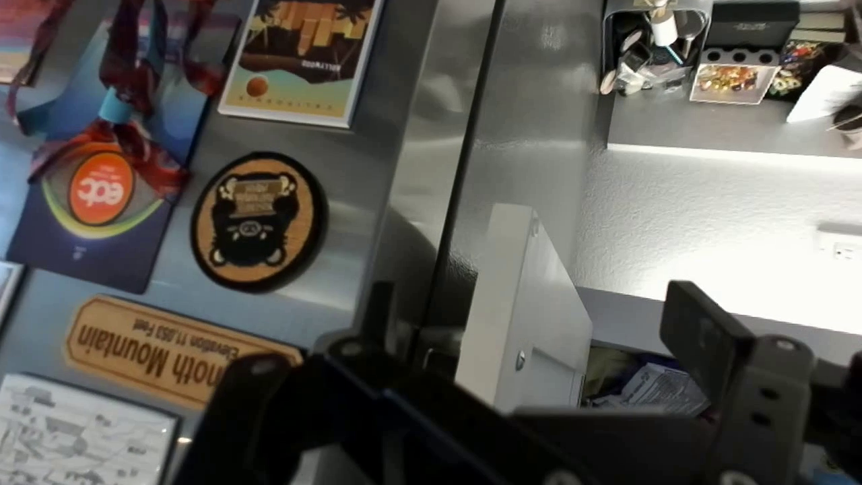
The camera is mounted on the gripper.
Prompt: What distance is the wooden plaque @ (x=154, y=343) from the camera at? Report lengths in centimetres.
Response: around 20.0 centimetres

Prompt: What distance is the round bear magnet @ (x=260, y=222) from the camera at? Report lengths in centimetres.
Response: around 20.4 centimetres

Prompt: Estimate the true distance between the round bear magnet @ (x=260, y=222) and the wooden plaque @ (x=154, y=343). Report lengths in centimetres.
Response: around 6.4 centimetres

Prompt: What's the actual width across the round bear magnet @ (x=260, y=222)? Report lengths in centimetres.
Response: around 5.9 centimetres

